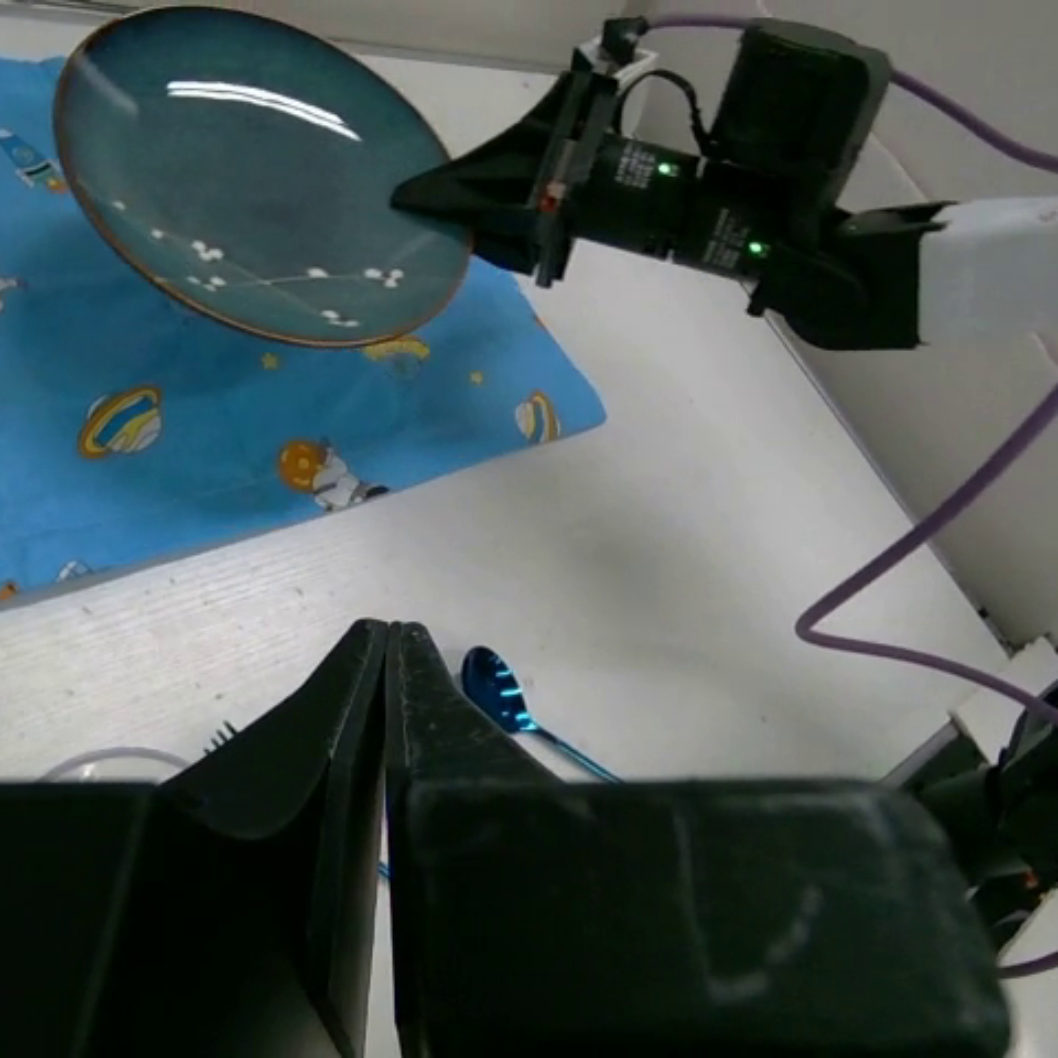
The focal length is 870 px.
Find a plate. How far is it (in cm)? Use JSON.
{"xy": [232, 153], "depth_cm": 43.7}
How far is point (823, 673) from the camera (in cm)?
60.5
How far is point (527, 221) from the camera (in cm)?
44.8
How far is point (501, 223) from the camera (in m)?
0.454
